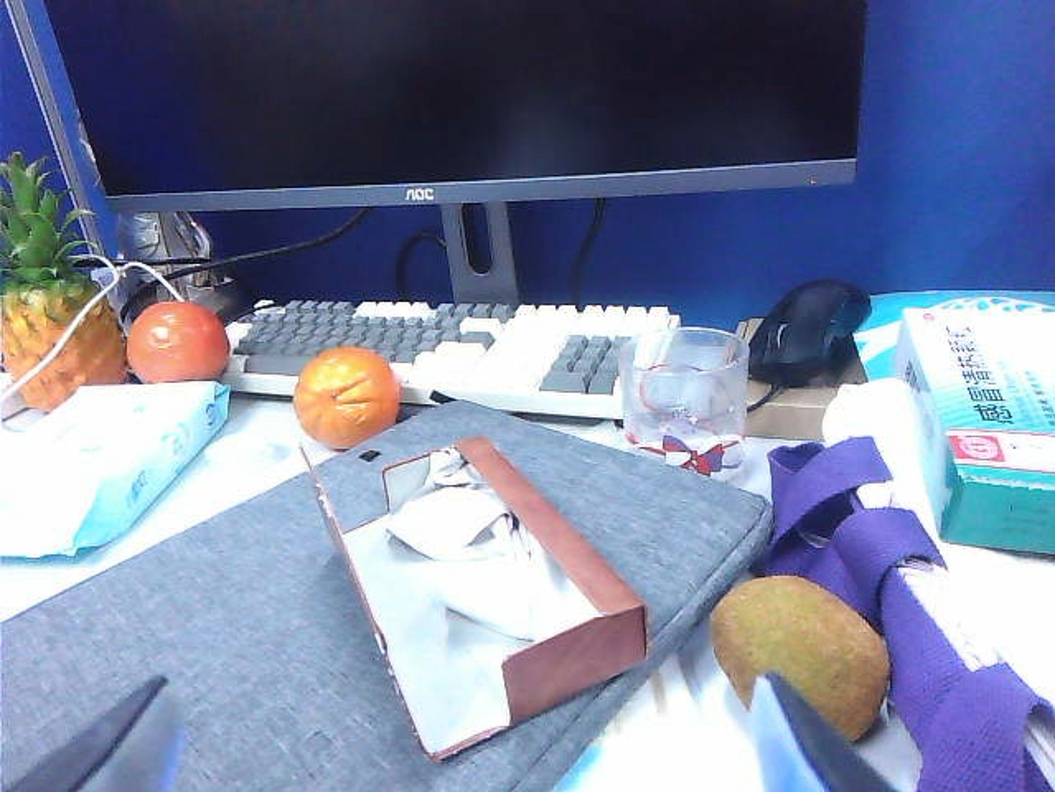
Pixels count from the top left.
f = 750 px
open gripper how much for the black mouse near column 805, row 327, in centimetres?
~7 cm
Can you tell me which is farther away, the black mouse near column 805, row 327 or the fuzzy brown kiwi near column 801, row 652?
the black mouse
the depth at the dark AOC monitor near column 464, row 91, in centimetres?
~53 cm
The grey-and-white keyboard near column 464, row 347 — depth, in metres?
~0.63 m
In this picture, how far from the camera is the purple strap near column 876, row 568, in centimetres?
~31 cm
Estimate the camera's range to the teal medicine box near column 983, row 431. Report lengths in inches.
~12 in
